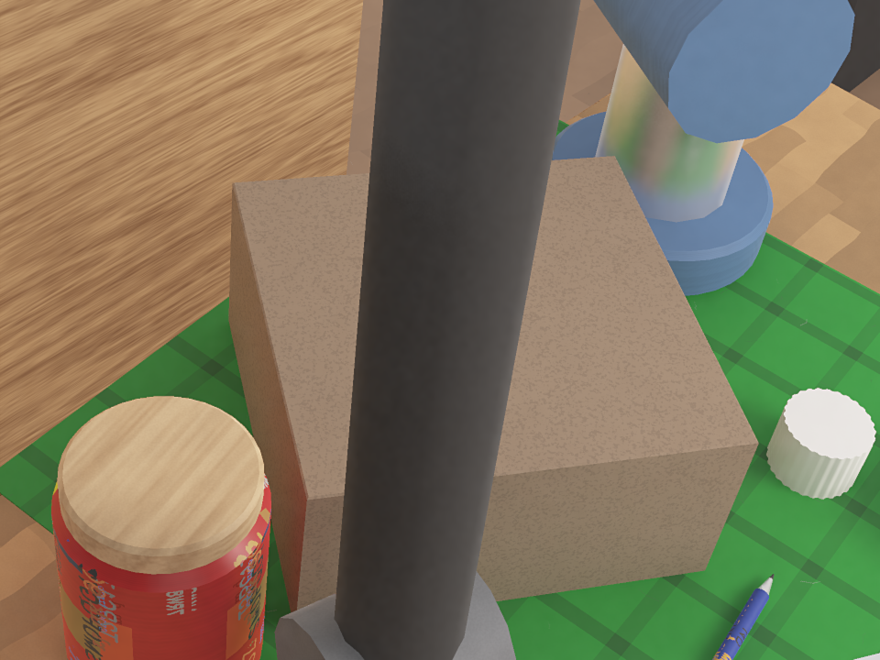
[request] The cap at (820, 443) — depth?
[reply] about 29.0 inches
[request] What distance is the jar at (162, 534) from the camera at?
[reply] about 21.4 inches
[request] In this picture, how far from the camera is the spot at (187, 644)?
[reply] about 22.7 inches
